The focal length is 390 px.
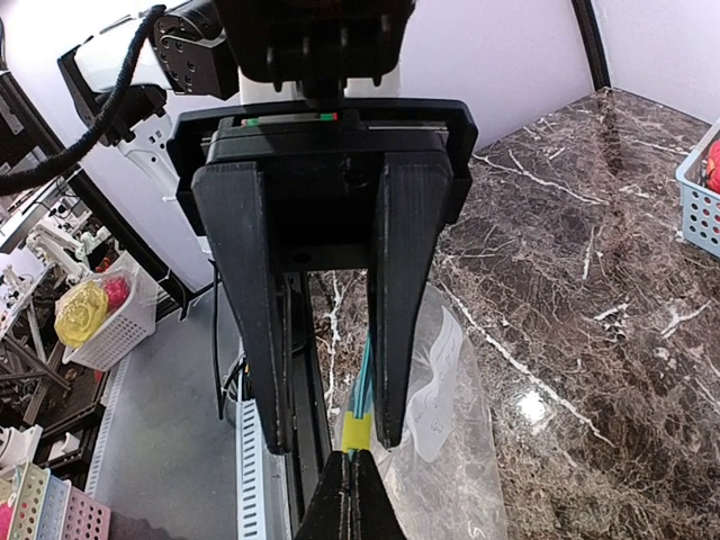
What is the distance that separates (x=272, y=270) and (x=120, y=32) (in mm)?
273

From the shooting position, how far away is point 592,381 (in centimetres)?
28.7

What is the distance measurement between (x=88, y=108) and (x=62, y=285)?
370.2 centimetres

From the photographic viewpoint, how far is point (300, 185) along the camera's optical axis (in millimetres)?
114

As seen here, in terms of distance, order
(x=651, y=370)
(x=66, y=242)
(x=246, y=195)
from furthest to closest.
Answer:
(x=66, y=242) > (x=651, y=370) > (x=246, y=195)

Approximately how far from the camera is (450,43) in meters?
0.574

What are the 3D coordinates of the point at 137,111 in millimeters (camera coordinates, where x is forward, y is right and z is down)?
(358, -234, -176)

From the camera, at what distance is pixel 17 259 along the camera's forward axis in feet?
9.295

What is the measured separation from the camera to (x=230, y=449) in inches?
16.94

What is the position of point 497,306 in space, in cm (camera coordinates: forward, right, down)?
(40.1, 16.3, 3.9)

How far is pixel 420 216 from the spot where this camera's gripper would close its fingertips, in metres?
0.069

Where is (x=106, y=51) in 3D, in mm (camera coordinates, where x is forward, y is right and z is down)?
(246, -207, -187)

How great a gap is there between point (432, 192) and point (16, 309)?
3.974 metres

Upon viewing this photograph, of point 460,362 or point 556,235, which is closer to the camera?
point 460,362

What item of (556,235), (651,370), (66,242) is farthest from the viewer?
(66,242)

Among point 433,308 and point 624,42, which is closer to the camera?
point 433,308

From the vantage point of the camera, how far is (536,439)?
0.919 feet

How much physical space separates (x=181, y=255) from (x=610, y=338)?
736 mm

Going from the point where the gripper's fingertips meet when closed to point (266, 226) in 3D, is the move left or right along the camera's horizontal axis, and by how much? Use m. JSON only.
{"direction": "left", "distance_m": 0.023}

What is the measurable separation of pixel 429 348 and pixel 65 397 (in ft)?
11.299

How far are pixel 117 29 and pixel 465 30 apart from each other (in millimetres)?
562

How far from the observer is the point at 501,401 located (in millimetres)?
322

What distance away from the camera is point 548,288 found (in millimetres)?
381

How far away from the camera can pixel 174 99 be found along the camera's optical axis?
54.9 centimetres

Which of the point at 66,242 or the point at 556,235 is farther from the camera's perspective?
the point at 66,242

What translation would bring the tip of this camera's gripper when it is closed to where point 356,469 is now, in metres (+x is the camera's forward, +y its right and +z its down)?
(-0.013, 0.001, -0.006)

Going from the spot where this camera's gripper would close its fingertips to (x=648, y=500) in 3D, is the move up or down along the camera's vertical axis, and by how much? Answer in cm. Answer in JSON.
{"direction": "down", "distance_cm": 11.9}
